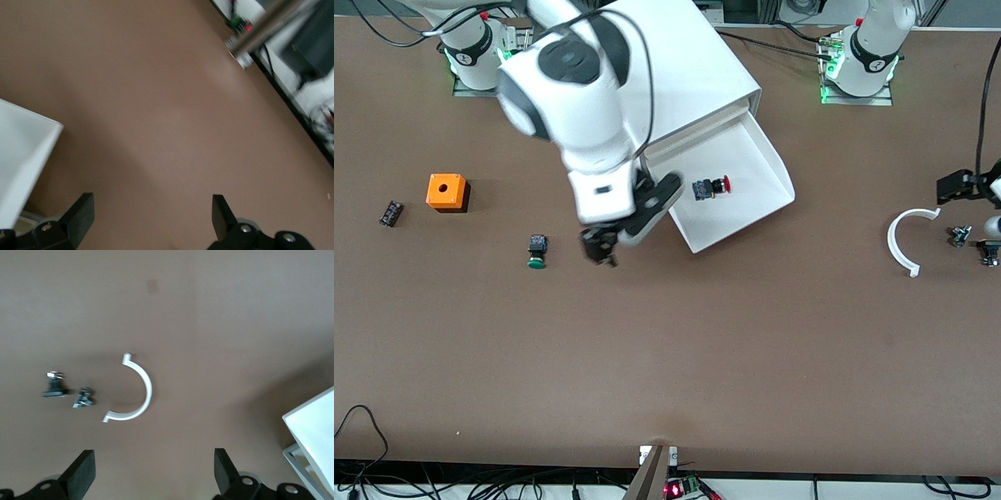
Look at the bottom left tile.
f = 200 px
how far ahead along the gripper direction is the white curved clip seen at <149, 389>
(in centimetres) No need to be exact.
36 centimetres
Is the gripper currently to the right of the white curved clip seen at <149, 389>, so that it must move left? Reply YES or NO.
YES
